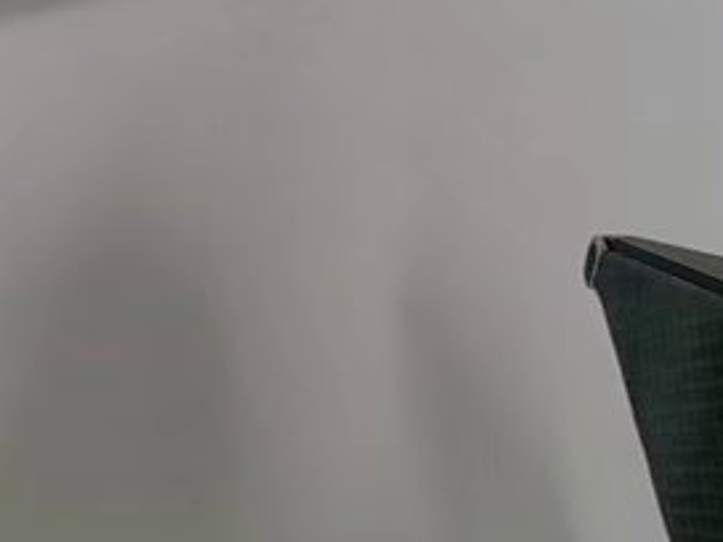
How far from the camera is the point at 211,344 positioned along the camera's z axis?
158mm

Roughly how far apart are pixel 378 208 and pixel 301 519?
71 mm

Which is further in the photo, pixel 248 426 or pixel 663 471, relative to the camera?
pixel 248 426

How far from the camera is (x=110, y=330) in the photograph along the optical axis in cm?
15.4

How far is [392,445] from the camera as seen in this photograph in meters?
0.152

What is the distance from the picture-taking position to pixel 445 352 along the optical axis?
16.9 centimetres

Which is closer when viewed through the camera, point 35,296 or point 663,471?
point 663,471

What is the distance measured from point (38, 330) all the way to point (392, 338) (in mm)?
55

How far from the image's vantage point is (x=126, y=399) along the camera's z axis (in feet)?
0.477

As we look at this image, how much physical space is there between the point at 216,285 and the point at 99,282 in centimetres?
1.9

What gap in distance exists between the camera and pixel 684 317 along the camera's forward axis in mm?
91

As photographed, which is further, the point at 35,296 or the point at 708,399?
the point at 35,296

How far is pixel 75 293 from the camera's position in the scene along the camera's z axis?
15.7cm

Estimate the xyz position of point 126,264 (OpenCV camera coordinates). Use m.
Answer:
(-0.038, -0.001, 0.165)

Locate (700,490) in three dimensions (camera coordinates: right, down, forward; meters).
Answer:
(0.026, 0.017, 0.088)

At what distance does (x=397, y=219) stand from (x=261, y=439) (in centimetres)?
6.1

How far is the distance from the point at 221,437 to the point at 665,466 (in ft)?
0.224

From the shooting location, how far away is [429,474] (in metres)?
0.150

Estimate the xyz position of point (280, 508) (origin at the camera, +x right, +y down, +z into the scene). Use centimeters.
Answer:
(-1.1, 3.1, 14.0)

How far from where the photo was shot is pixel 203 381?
0.499ft
